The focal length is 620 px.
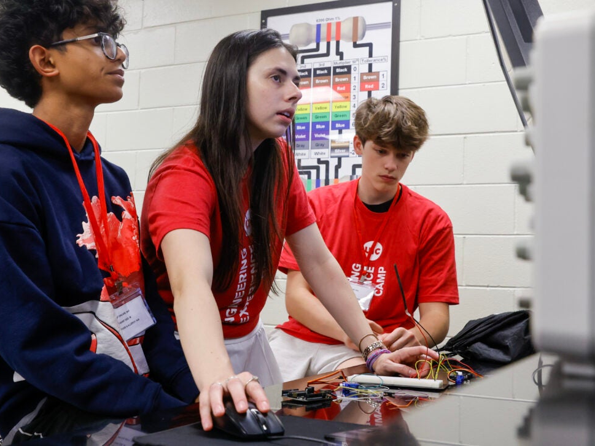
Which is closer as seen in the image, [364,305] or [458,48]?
[364,305]

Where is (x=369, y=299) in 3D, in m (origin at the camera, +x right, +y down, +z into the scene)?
(0.23, 0.25, 2.01)

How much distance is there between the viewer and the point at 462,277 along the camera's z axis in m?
2.60

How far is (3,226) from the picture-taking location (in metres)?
1.04

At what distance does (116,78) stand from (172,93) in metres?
1.88

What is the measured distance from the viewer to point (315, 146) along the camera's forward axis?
2.90 m

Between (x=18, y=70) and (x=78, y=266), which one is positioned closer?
(x=78, y=266)

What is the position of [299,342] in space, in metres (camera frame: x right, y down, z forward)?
(0.01, 0.40, 2.07)

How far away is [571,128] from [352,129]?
2469 mm

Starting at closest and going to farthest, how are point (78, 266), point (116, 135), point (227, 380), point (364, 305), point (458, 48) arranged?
point (227, 380), point (78, 266), point (364, 305), point (458, 48), point (116, 135)

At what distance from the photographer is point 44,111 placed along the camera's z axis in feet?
4.46

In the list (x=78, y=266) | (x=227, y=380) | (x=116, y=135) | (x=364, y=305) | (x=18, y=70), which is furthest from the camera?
(x=116, y=135)

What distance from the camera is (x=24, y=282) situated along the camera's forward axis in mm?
1022

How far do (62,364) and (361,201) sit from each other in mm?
1383

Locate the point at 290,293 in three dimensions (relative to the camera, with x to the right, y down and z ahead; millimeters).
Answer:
(-25, 236, 2082)

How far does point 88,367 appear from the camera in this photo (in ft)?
3.44

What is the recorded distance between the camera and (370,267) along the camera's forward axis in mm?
2102

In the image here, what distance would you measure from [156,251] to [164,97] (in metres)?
2.17

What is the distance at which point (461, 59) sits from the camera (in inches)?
105

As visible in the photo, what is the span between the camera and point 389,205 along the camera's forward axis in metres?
2.20

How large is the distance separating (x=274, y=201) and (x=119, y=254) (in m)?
0.37

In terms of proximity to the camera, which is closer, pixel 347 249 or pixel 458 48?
pixel 347 249

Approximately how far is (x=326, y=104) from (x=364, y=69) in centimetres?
24
